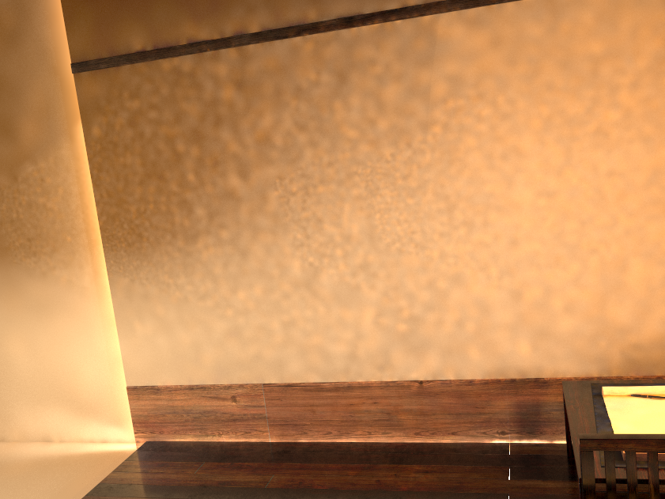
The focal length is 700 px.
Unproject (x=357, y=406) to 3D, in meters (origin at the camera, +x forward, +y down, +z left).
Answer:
(3.51, 0.78, -0.13)

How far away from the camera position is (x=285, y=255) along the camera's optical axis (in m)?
3.47

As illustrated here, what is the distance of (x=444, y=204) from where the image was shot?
3228 millimetres

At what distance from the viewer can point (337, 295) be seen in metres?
3.44

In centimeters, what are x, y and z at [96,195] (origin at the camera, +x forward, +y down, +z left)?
(367, -28, 124)

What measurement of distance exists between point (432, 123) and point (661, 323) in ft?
4.39

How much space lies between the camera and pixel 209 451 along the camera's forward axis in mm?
3625

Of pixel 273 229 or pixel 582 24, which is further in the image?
pixel 273 229

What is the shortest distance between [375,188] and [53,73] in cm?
183

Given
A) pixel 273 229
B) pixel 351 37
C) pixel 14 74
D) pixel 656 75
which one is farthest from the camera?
pixel 14 74

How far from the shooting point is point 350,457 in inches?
133

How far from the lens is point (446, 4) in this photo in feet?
10.0

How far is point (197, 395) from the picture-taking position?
3728mm

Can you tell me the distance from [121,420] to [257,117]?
1905 millimetres

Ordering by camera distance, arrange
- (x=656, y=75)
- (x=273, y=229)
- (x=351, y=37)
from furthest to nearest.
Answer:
(x=273, y=229) > (x=351, y=37) > (x=656, y=75)

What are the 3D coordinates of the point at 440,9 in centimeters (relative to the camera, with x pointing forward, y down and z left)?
(306, -105, -47)

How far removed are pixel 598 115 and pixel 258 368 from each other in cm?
202

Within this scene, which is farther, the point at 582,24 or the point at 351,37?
the point at 351,37

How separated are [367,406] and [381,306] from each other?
0.52 m

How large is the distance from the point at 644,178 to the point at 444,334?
1.12m

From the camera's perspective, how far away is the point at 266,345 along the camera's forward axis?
3586 millimetres

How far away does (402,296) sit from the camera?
3.36 metres
